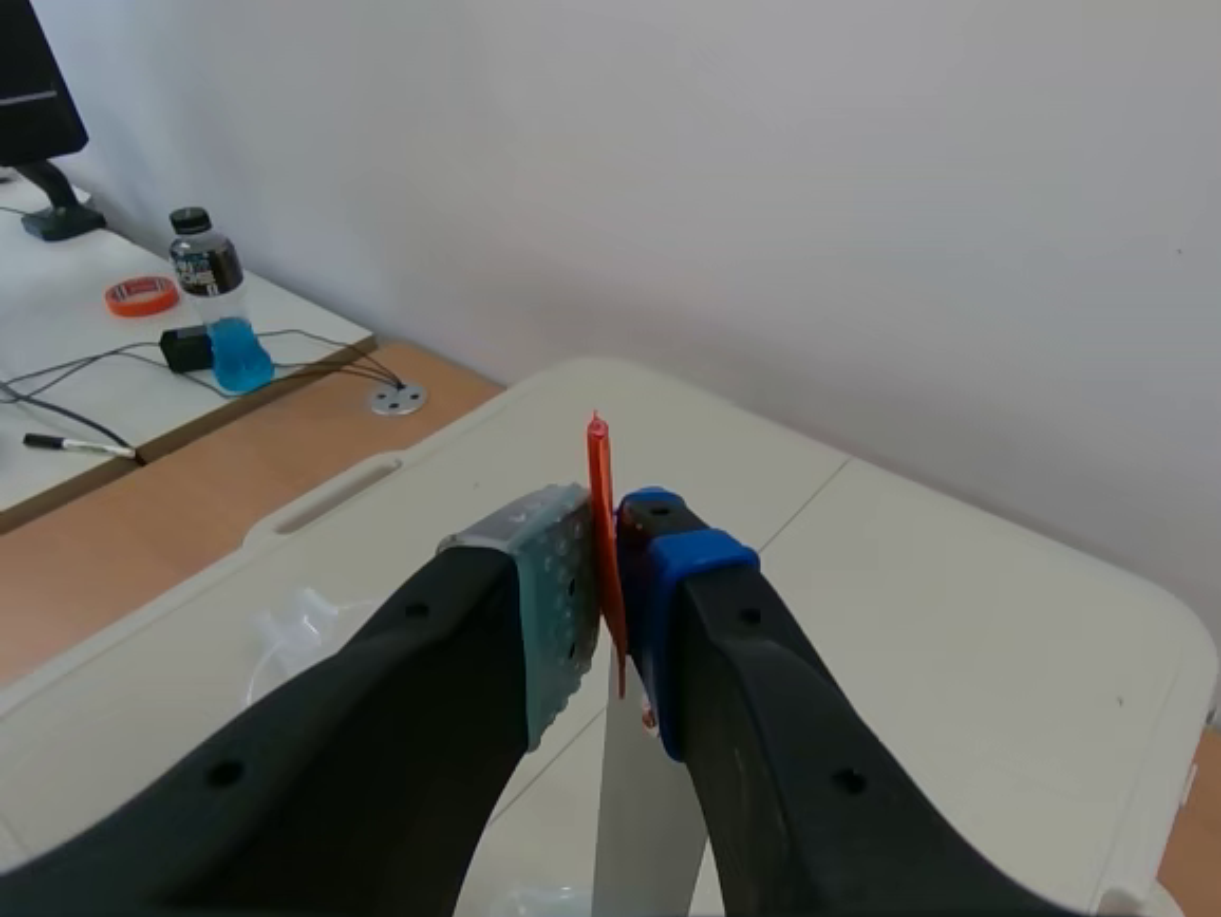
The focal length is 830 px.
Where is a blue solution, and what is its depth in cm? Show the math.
Position in the image: (241, 366)
Opposite edges: (218, 319), (254, 390)
Apparent span = √((254 − 218)² + (390 − 319)²) = 80 px
Real span ≈ 9.6 cm
Depth = focal length × real span / apparent span = 830 × 9.6 / 80 = 99.6 cm
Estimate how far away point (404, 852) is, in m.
0.080
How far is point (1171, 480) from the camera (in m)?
0.644
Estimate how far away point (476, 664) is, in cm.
9.3
